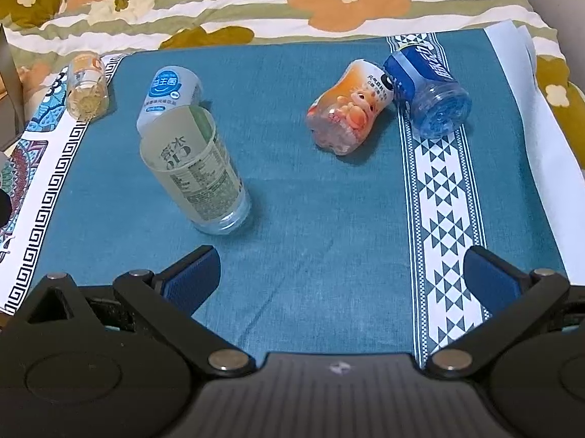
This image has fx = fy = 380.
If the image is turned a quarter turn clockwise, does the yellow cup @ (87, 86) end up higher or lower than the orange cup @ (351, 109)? higher
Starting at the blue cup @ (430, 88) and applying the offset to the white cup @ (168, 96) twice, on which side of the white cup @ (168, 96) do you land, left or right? left
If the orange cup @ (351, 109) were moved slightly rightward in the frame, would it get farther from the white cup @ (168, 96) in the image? yes
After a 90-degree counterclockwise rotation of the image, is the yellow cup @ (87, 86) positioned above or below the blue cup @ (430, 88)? below
